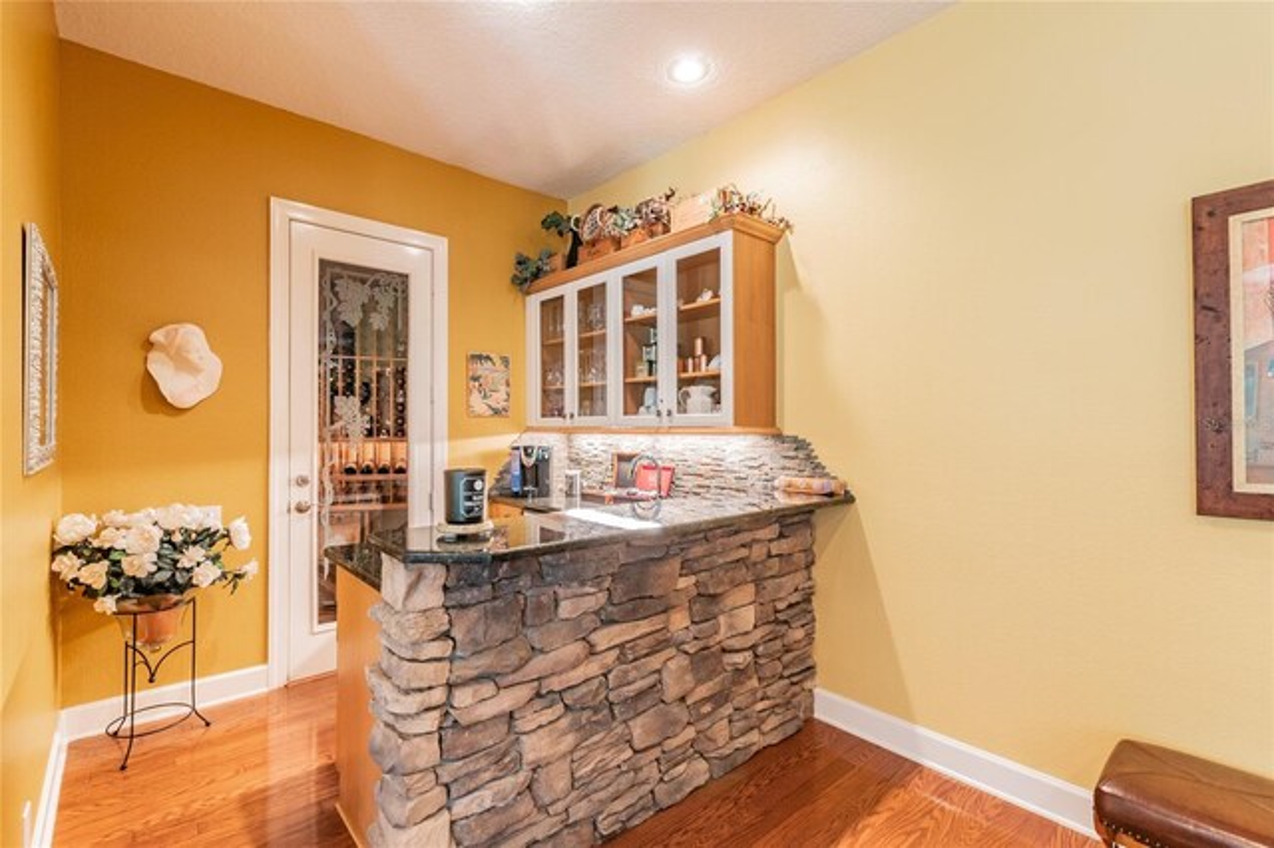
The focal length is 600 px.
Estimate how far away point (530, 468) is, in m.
3.85
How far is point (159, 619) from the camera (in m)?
2.45
